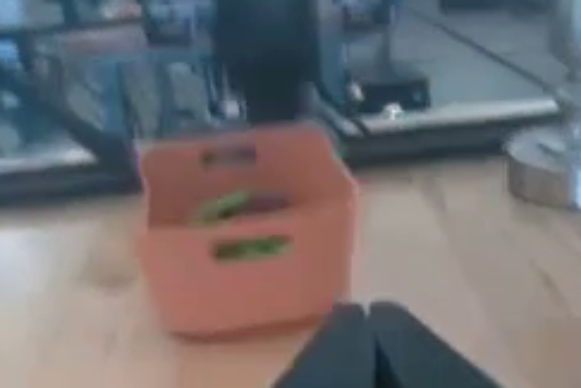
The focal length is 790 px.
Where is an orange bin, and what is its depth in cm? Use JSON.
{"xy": [223, 295], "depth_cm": 46.8}
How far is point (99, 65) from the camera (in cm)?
73.0
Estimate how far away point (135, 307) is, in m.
0.538
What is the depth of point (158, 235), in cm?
44.7
